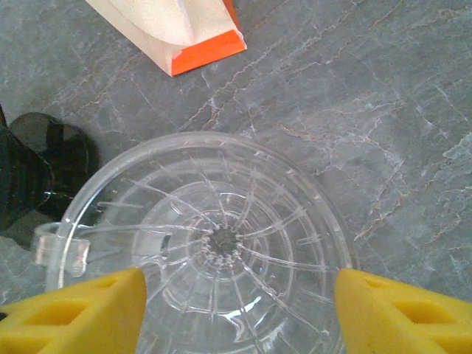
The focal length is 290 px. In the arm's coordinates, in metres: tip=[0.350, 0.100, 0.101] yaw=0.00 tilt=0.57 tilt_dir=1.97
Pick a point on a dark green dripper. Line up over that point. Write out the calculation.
Dark green dripper: at (33, 177)
Going straight down, the gripper lands at: (272, 242)
Gap right in the image ≈ -0.134 m
Gap up in the image ≈ 0.039 m
Image right, in the arm's axes = (cos(yaw), sin(yaw)) = (cos(0.00), sin(0.00)) = (1.000, 0.000)
Image up, in the arm's axes = (-sin(yaw), cos(yaw)) = (0.000, 1.000)
Move = gap right × image right + gap up × image up = -0.134 × (1.000, 0.000) + 0.039 × (0.000, 1.000) = (-0.134, 0.039) m
New position = tip + move = (0.350, 0.100) + (-0.134, 0.039) = (0.216, 0.139) m
Length of the move = √((-0.134)² + 0.039²) = 0.140 m
Lined up before the move (within 0.02 m)? 0.140 ≥ 0.02, so no
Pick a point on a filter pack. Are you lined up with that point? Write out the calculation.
Filter pack: at (173, 33)
Going straight down, the gripper lands at: (272, 242)
Gap right in the image ≈ -0.055 m
Gap up in the image ≈ 0.125 m
Image right, in the arm's axes = (cos(yaw), sin(yaw)) = (cos(0.00), sin(0.00)) = (1.000, 0.000)
Image up, in the arm's axes = (-sin(yaw), cos(yaw)) = (0.000, 1.000)
Move = gap right × image right + gap up × image up = -0.055 × (1.000, 0.000) + 0.125 × (0.000, 1.000) = (-0.055, 0.125) m
New position = tip + move = (0.350, 0.100) + (-0.055, 0.125) = (0.295, 0.225) m
Length of the move = √((-0.055)² + 0.125²) = 0.137 m
Lined up (within 0.02 m)? 0.137 ≥ 0.02, so no
